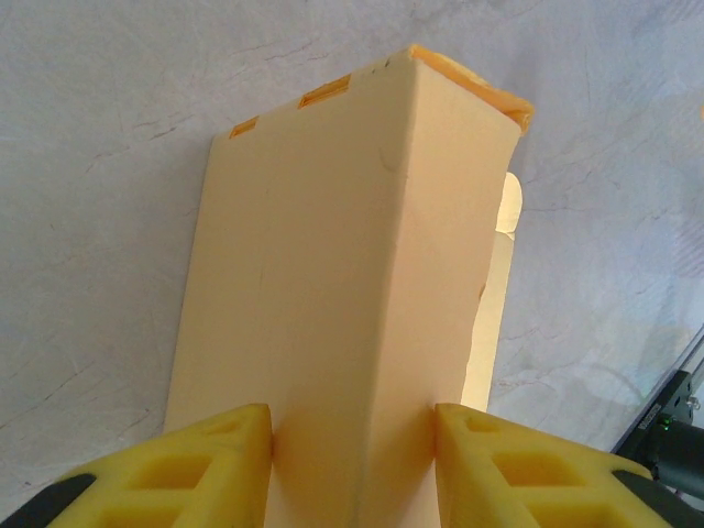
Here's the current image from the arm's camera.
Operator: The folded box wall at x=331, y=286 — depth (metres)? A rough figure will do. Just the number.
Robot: 0.08
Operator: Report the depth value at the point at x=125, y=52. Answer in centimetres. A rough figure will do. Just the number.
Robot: 14
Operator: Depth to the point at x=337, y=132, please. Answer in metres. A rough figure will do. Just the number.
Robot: 0.09
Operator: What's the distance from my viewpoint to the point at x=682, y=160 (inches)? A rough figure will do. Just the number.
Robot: 17
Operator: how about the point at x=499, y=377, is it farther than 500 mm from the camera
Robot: No.
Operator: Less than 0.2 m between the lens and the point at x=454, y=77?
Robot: Yes.
